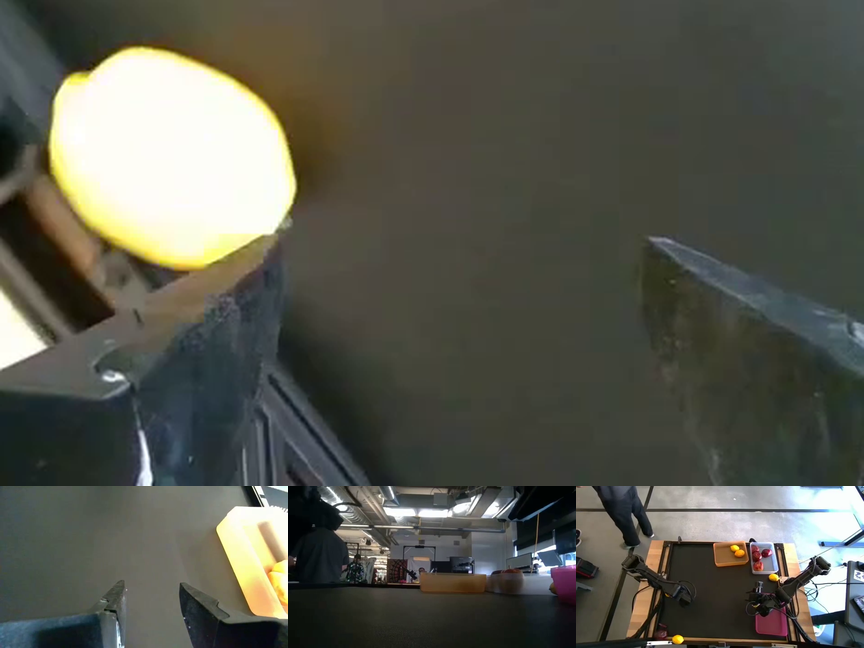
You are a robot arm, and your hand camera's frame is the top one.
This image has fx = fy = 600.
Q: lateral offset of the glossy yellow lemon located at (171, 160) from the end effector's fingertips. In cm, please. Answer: Left by 7.9cm.
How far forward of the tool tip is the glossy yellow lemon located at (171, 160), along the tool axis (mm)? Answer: Approx. 81mm.
